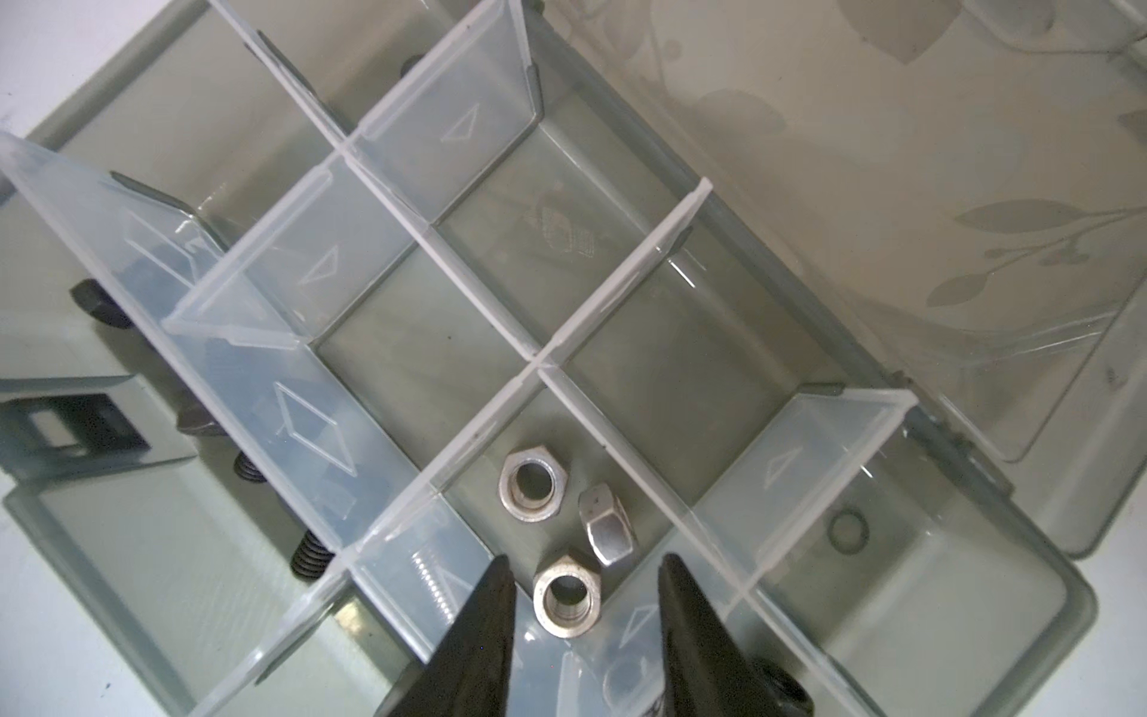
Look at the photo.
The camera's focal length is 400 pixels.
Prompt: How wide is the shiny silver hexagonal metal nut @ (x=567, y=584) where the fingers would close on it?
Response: 23 mm

